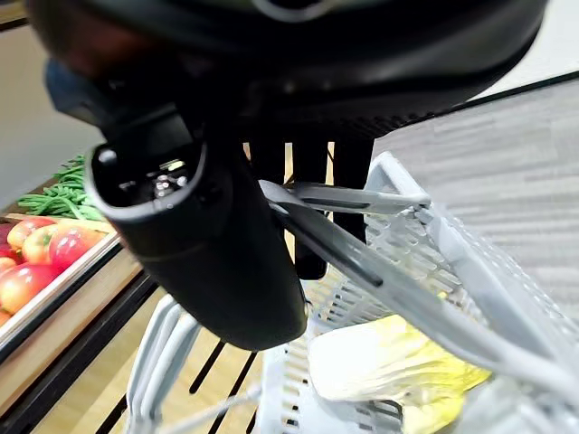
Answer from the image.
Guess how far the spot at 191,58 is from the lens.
1.8 inches

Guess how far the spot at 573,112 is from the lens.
41.1 inches

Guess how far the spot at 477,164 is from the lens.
44.0 inches

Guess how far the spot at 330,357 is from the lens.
11.0 inches

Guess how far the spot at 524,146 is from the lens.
41.5 inches

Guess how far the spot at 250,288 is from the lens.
2.5 inches

